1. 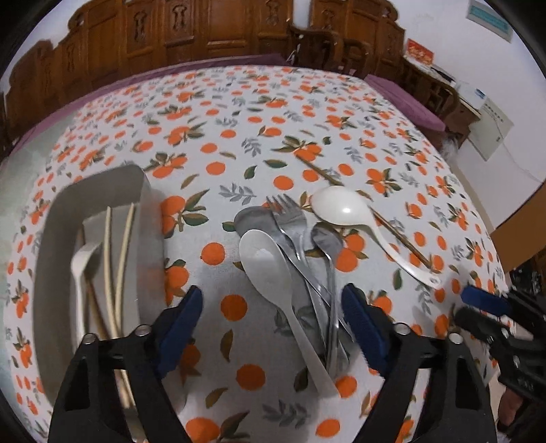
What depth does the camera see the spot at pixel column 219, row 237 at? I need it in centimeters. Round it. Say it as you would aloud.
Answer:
Eighteen centimetres
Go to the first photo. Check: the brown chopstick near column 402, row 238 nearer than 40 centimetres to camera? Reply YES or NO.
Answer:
YES
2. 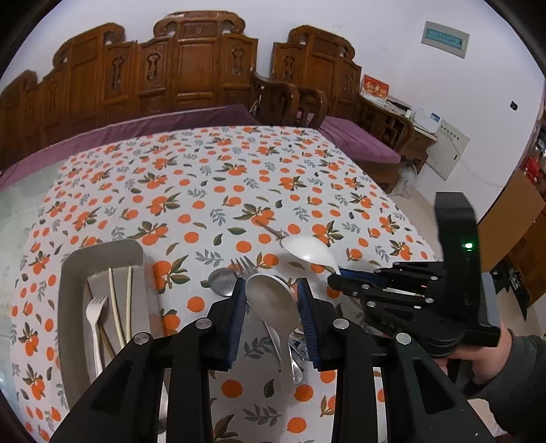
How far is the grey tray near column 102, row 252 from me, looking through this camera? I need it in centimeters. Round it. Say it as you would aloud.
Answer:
Twenty centimetres
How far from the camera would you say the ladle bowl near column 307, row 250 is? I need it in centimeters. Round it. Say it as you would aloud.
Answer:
Twenty-one centimetres
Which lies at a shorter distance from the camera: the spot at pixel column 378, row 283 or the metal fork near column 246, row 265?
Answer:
The spot at pixel column 378, row 283
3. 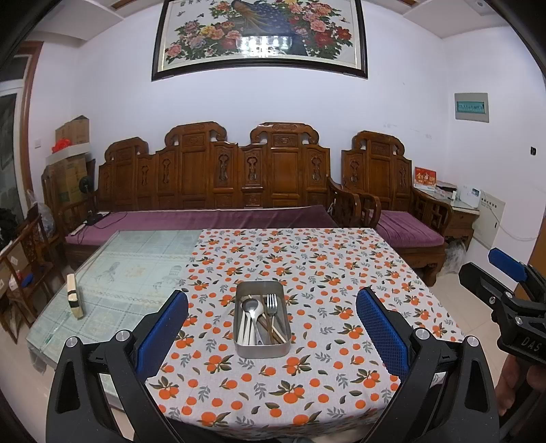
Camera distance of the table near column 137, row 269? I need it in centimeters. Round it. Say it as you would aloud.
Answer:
Sixty-six centimetres
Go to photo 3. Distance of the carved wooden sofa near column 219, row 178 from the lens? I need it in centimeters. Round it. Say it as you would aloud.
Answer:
One hundred fifty-three centimetres
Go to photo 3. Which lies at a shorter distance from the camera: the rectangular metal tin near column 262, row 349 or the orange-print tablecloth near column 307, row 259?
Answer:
The rectangular metal tin
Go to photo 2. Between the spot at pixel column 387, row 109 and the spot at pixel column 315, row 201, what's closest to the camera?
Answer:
The spot at pixel column 315, row 201
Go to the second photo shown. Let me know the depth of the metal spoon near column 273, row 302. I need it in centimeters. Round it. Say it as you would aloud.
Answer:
Thirteen centimetres
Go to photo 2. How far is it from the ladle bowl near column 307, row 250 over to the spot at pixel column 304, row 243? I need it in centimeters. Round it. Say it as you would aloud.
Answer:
One centimetre
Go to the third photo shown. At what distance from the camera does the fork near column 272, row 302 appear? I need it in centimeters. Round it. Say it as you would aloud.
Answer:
Fifty-four centimetres
